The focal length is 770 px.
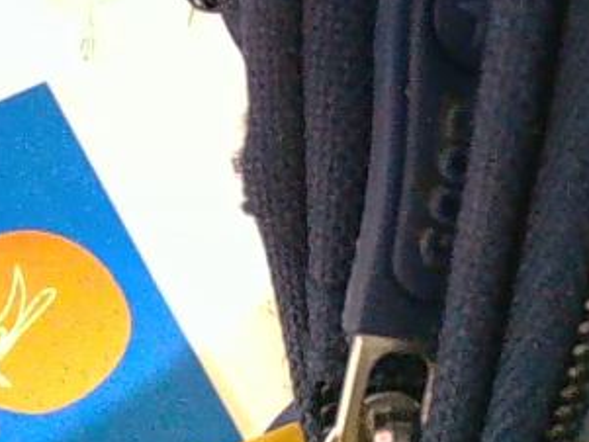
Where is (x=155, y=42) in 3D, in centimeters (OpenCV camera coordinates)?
(-12.0, -15.7, 68.4)

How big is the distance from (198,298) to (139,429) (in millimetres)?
129

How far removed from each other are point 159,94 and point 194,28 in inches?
3.39

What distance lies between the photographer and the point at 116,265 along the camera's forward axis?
73.4 centimetres

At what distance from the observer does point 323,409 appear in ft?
0.201

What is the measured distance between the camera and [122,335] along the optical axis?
735 millimetres

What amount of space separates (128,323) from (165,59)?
24.9 centimetres

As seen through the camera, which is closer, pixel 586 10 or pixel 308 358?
pixel 586 10

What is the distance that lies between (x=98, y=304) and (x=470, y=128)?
28.00 inches

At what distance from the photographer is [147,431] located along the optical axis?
740 mm

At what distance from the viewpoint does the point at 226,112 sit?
0.755 metres

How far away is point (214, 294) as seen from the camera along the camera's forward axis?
754mm

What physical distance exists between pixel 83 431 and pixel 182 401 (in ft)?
0.291

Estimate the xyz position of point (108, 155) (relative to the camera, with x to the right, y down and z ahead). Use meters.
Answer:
(-0.169, -0.061, 0.733)

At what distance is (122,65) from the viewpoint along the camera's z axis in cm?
73.5

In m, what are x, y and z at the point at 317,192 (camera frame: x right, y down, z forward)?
(0.002, -0.002, 0.057)

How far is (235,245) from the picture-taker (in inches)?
29.81

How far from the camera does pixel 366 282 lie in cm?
5.5
